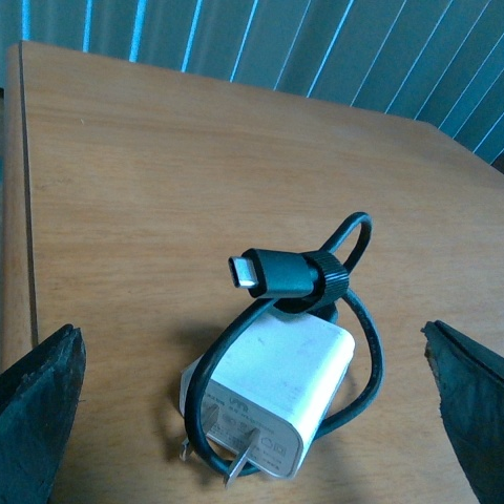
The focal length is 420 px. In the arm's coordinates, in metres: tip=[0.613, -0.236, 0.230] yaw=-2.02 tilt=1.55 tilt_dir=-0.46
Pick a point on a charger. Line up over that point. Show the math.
Charger: pixel (271, 394)
Going straight down, the gripper lands at: (201, 442)
Gap right in the image: about 0.015 m
Gap up in the image: about 0.005 m
Image right, in the arm's axes = (cos(yaw), sin(yaw)) = (cos(-2.02), sin(-2.02)) = (-0.434, -0.901)
Image up, in the arm's axes = (-sin(yaw), cos(yaw)) = (0.901, -0.434)
Move = gap right * image right + gap up * image up = 0.015 * (-0.434, -0.901) + 0.005 * (0.901, -0.434) = (-0.002, -0.016) m
Goal = tip + move = (0.613, -0.236) + (-0.002, -0.016) = (0.611, -0.252) m
Length of the move = sqrt((-0.002)^2 + (-0.016)^2) = 0.016 m
Already lined up (within 0.02 m)? 0.016 < 0.02, so yes
